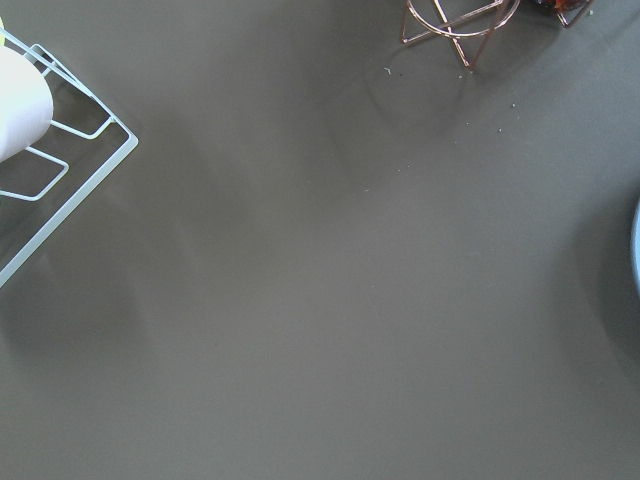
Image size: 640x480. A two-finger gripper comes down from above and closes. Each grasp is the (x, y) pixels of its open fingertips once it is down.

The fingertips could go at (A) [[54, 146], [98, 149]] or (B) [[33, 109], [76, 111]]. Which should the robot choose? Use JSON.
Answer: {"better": "A", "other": "misses"}

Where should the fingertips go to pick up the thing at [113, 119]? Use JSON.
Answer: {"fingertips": [[51, 132], [148, 137]]}

